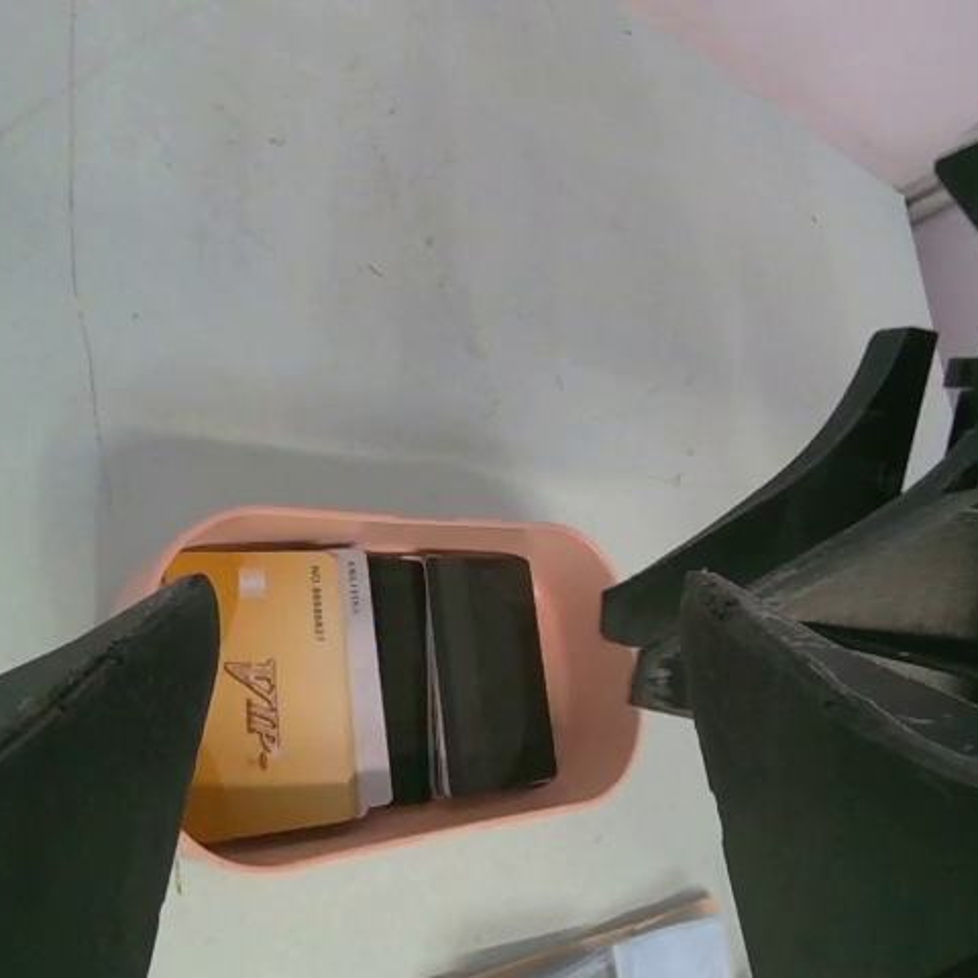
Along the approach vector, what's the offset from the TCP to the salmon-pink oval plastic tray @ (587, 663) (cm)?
8.9 centimetres

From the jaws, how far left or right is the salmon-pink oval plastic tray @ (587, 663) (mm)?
54 millimetres right

